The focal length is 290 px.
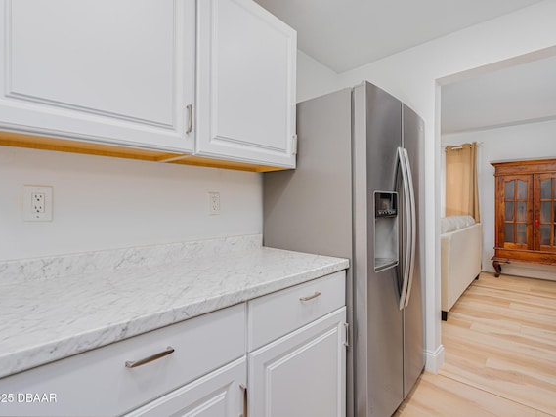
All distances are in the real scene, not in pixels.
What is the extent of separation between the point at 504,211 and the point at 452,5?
12.9ft

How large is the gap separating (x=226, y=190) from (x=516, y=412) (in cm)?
212

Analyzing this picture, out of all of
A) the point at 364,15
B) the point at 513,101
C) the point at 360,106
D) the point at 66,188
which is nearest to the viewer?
the point at 66,188

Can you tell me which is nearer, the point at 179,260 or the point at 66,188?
the point at 66,188

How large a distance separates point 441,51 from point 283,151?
1.48 meters

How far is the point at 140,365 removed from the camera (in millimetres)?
699

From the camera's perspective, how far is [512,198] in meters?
4.31

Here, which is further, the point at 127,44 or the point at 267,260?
the point at 267,260

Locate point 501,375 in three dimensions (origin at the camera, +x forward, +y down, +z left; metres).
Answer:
(1.94, 1.18, -1.58)

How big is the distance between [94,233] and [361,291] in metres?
1.20

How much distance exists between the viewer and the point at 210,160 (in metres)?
1.35

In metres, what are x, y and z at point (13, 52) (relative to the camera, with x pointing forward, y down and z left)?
(0.78, -0.41, 0.70)

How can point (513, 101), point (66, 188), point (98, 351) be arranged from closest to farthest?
point (98, 351) < point (66, 188) < point (513, 101)

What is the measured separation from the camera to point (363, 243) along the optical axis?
135cm

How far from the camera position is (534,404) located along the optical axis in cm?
165

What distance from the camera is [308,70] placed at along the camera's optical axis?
7.43 ft

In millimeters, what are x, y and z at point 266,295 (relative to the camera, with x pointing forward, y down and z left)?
(1008, 306, 40)

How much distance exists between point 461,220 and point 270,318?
372 centimetres

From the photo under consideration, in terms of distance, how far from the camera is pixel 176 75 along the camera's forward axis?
1086mm

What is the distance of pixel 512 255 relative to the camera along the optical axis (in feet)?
14.0

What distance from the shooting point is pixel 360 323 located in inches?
53.6

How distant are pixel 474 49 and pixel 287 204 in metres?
1.63

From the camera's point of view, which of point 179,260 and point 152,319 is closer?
point 152,319
